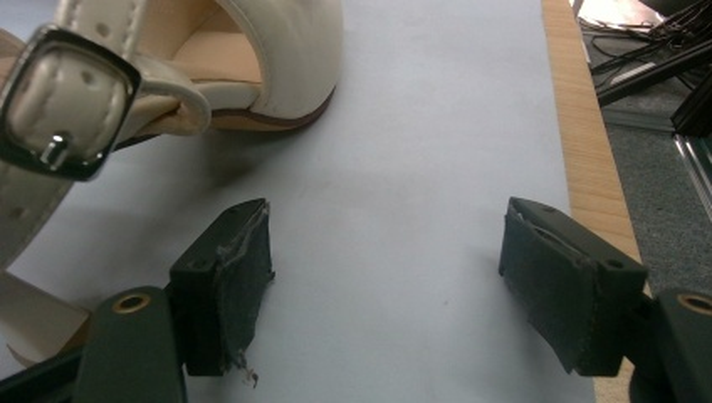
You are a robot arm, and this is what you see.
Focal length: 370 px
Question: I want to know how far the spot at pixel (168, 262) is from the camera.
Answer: The spot at pixel (168, 262) sits about 10.8 cm away.

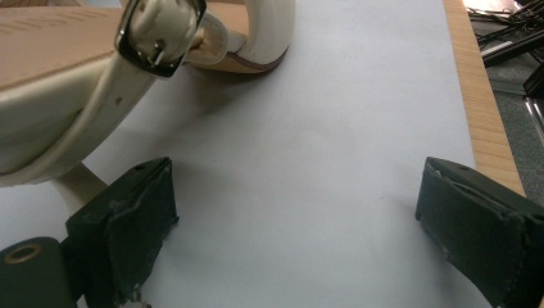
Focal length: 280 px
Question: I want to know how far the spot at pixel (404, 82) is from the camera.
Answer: The spot at pixel (404, 82) sits about 14.9 cm away.

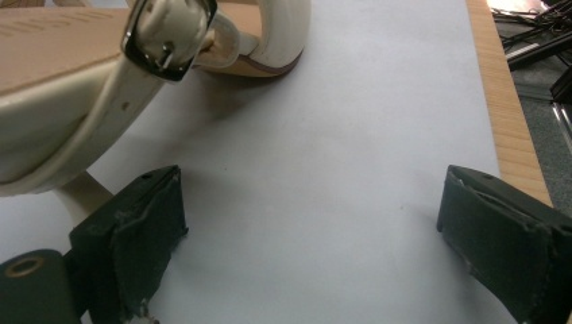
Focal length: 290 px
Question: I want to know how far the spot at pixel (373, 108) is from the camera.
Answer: The spot at pixel (373, 108) sits about 13.9 cm away.

